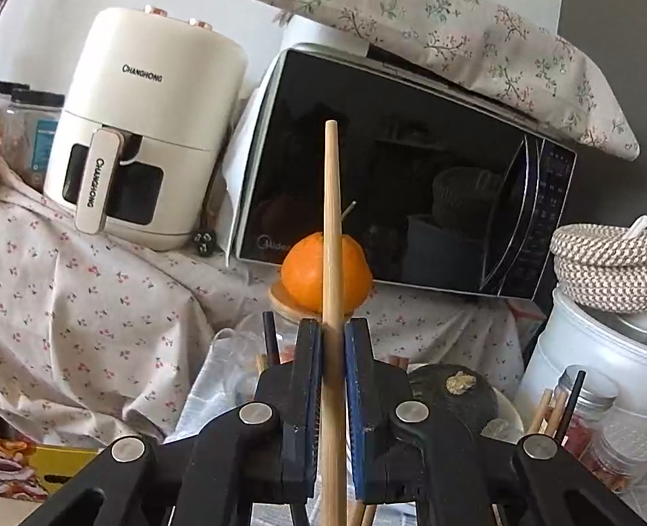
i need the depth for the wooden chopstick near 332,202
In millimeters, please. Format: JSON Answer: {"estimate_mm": 175}
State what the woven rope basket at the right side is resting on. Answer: The woven rope basket is resting on top of a white bucket-like container.
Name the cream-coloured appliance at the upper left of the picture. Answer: It looks like an air fryer with a front handle.
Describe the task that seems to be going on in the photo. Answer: The gripper seems to be picking up or moving a thin wooden stick that looks like a chopstick.
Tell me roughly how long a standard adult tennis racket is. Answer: A standard adult tennis racket is about 69 centimetres (27 inches) long.
